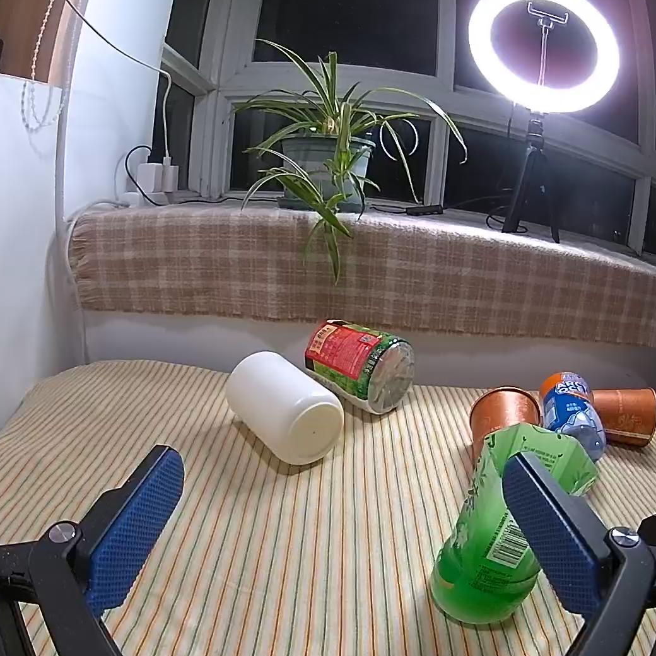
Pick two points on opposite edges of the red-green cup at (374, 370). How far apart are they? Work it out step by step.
Actual span ≈ 12.2 cm
Edges: (309, 339), (410, 387)
Span in the image = sqrt((410 - 309)^2 + (387 - 339)^2) = 112 px
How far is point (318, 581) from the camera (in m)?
0.214
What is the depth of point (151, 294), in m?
0.470
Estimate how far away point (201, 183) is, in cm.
107.1
